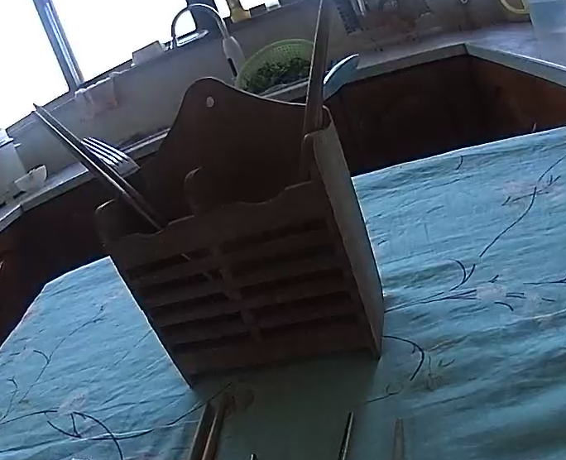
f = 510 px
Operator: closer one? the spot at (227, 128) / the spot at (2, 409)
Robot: The spot at (227, 128)
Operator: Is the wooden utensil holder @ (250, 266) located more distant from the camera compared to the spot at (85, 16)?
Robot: No
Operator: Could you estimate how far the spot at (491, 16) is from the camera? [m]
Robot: 1.496 m
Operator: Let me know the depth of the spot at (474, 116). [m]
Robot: 1.290 m
